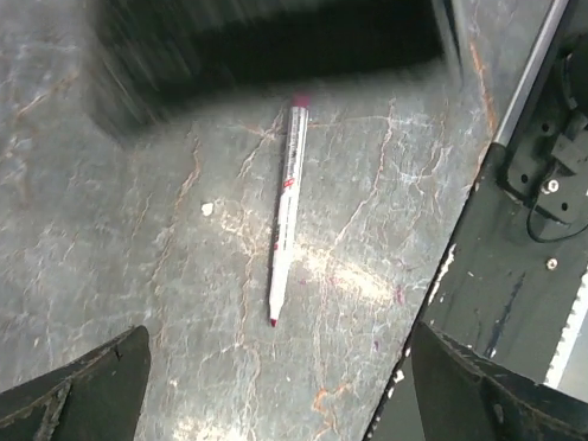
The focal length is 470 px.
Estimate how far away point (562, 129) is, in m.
0.322
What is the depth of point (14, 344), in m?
0.233
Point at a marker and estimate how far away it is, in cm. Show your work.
Pixel: (285, 217)
Opposite edges: (274, 326), (299, 102)
Size in the image = √((299 − 274)² + (326 − 102)²) = 225 px
Real size ≈ 13.2 cm
Distance from the camera = focal length × real size ÷ size in the image = 470 × 13.2 ÷ 225 = 27.6 cm
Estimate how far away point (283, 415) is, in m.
0.278
